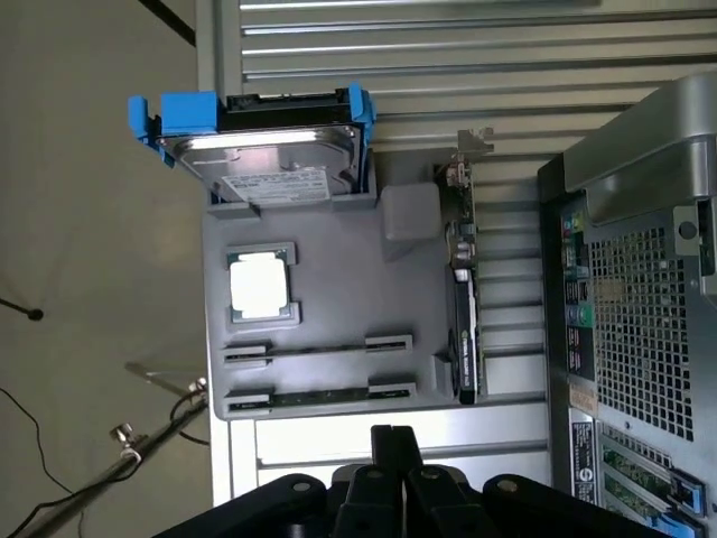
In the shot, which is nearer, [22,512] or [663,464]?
[663,464]

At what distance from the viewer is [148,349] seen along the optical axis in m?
1.212

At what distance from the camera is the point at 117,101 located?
1.258 metres

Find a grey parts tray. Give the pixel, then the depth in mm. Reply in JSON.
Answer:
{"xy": [336, 279], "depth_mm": 356}

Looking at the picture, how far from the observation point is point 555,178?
329mm

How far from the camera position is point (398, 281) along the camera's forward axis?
1.169 ft

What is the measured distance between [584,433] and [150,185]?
4.063 feet

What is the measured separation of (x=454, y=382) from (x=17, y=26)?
1642mm

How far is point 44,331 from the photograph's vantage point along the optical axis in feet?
3.975

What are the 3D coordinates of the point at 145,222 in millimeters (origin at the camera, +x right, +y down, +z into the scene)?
(-599, -146, 1236)

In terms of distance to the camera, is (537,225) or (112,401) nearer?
(537,225)

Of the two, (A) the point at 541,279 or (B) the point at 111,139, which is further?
(B) the point at 111,139

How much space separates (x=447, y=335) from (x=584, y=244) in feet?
0.398

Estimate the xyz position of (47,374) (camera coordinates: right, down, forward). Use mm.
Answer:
(-856, 278, 1204)

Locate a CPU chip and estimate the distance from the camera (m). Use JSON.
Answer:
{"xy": [260, 281], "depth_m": 0.341}

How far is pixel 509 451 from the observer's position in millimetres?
360

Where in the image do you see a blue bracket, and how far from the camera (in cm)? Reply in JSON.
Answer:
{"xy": [191, 113], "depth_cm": 20.6}

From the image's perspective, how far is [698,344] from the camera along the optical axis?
0.697ft

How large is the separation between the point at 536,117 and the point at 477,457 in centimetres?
29.0

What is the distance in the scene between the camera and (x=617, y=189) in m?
0.273

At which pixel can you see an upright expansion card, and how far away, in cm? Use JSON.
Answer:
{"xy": [463, 303], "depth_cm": 28.0}
